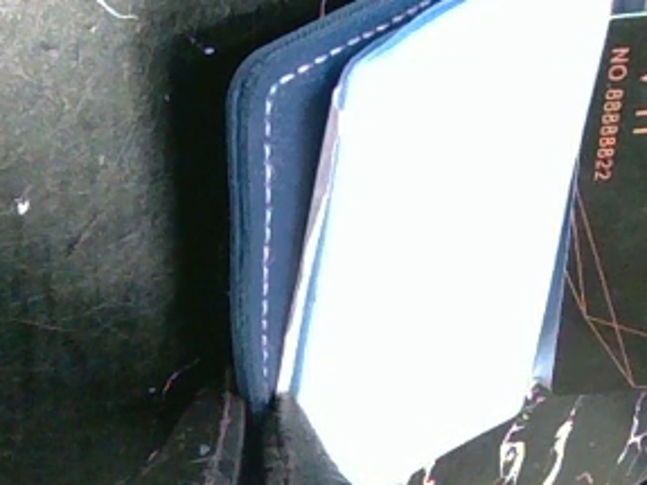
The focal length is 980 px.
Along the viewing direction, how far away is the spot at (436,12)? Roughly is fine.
About 122 mm
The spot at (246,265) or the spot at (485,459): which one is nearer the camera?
The spot at (246,265)
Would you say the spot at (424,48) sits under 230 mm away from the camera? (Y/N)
Y
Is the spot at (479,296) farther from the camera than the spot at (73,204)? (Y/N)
Y
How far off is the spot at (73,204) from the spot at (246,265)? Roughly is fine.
About 23 mm
